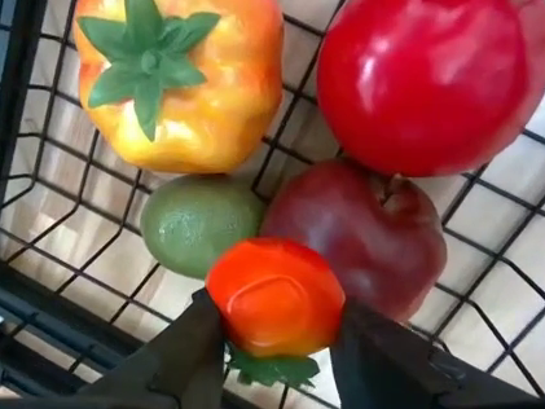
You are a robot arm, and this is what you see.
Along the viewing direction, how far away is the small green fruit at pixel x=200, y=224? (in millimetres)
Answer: I'd say 170 mm.
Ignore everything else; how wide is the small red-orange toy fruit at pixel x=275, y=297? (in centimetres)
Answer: I'd estimate 2.8 cm.
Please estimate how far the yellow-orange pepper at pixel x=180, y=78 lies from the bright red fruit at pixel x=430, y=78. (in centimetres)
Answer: Estimated: 7.2 cm.
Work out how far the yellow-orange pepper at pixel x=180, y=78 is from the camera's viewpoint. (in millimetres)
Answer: Somewhere near 129 mm.
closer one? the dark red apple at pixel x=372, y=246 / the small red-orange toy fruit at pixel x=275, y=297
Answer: Going with the small red-orange toy fruit.
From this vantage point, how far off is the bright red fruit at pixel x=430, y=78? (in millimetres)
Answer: I'd say 114 mm.
